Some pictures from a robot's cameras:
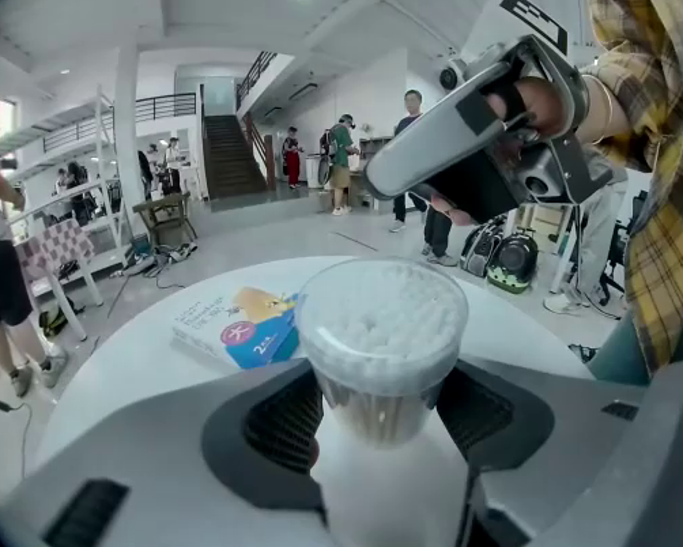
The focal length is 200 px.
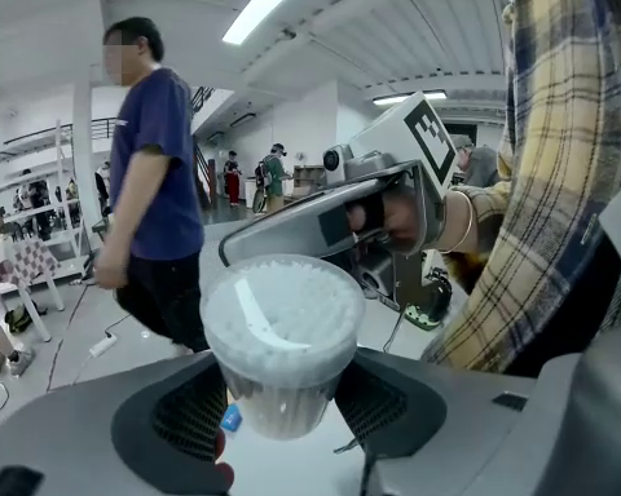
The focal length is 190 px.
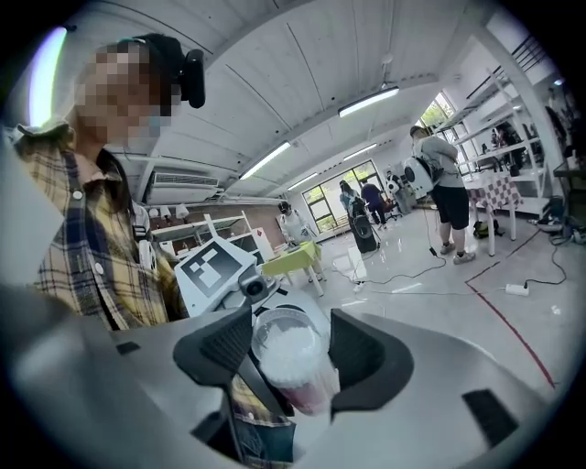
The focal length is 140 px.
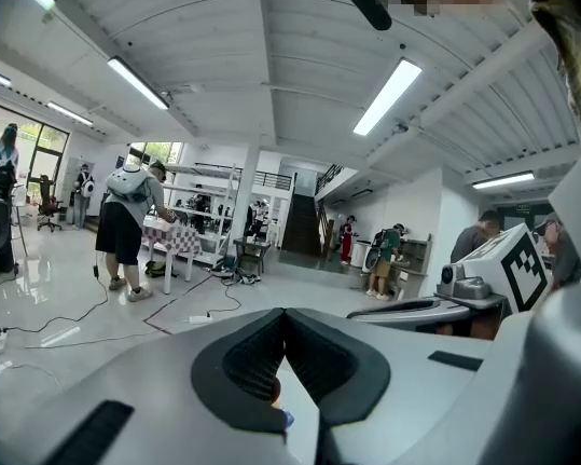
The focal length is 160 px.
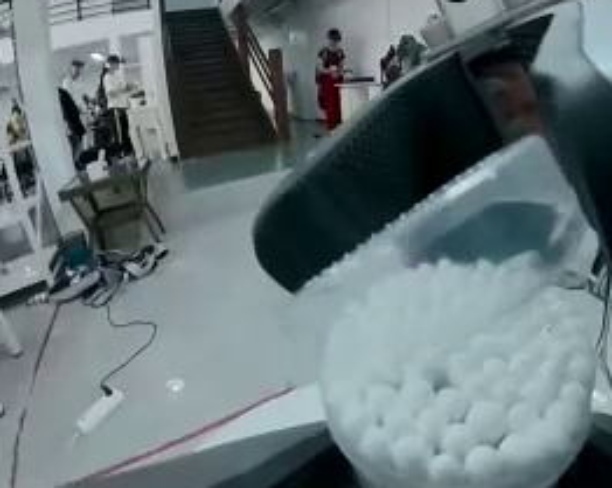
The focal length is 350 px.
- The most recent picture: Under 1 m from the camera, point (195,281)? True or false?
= false
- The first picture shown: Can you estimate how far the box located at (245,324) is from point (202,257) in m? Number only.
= 2.31
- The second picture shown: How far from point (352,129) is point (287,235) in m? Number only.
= 3.98
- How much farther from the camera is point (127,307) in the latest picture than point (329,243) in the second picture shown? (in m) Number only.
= 2.06
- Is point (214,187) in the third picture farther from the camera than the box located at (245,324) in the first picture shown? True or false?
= true
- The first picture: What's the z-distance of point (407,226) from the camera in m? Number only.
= 2.69
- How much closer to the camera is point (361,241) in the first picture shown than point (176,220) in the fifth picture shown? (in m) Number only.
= 1.02
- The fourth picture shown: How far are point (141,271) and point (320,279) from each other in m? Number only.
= 3.24
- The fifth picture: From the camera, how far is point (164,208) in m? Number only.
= 3.19
